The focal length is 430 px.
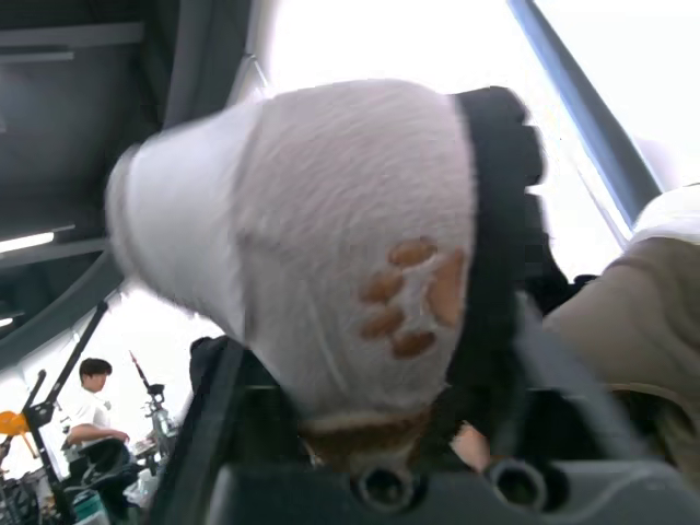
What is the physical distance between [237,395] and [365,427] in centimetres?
2.2

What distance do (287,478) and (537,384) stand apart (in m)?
0.04

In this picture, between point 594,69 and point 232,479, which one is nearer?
point 232,479

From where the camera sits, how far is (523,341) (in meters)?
0.07

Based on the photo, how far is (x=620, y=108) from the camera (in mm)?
905

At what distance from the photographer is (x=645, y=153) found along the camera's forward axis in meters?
0.90

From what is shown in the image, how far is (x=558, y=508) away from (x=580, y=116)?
3.480ft

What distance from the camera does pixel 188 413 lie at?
2.45 inches

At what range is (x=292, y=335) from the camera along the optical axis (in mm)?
61

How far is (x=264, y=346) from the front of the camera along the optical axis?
0.06 m

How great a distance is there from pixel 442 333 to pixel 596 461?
0.03 meters

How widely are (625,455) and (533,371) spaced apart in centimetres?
2.0

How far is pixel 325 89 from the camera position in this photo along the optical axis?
6.3cm

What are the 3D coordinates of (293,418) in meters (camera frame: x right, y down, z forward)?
(-0.009, 0.024, 0.066)

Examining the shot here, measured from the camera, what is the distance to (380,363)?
0.205 feet

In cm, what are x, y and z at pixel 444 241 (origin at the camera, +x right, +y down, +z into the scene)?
(1.3, -0.3, 5.9)

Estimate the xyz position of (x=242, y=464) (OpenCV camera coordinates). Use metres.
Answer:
(-0.016, 0.030, 0.063)

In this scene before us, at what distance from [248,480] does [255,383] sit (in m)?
0.01

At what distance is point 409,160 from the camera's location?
60mm

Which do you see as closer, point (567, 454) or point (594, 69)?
point (567, 454)

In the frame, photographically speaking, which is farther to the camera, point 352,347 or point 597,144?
point 597,144
